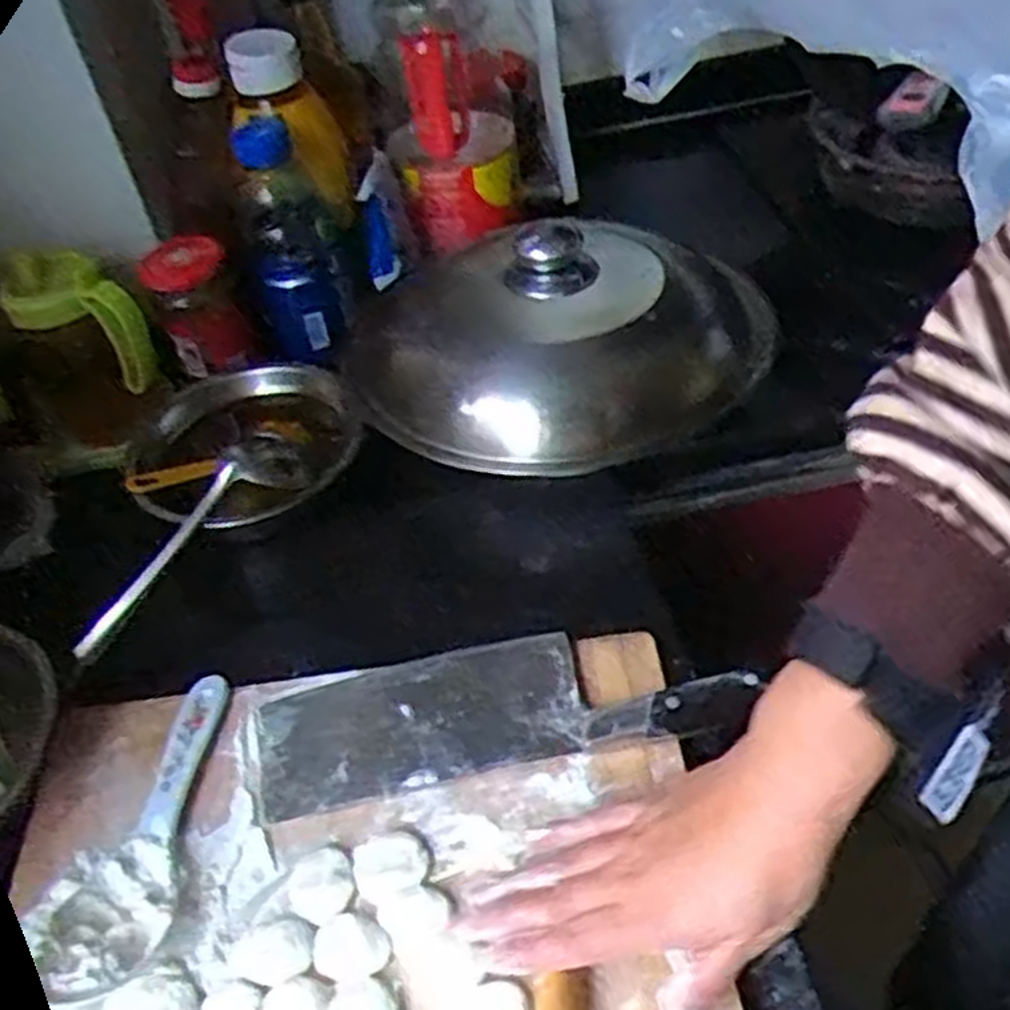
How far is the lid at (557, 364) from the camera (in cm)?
69.7
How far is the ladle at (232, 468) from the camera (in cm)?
66.4
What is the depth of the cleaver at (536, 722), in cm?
55.1
